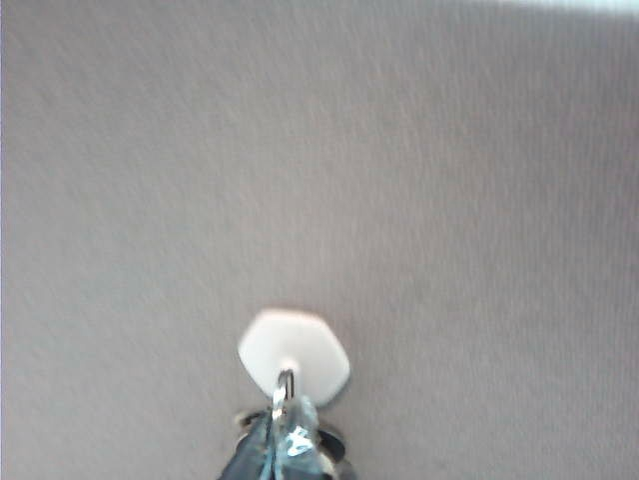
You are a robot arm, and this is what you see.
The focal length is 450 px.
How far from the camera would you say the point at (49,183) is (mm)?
About 122 millimetres.

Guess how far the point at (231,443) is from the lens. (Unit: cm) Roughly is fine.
Estimated at 15 centimetres.

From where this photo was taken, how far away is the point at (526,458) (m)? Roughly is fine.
I'd estimate 0.13 metres.

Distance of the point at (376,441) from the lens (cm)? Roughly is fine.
Looks like 14 centimetres.

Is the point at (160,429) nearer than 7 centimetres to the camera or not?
No.

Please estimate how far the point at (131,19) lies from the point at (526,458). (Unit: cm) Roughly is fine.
15 centimetres

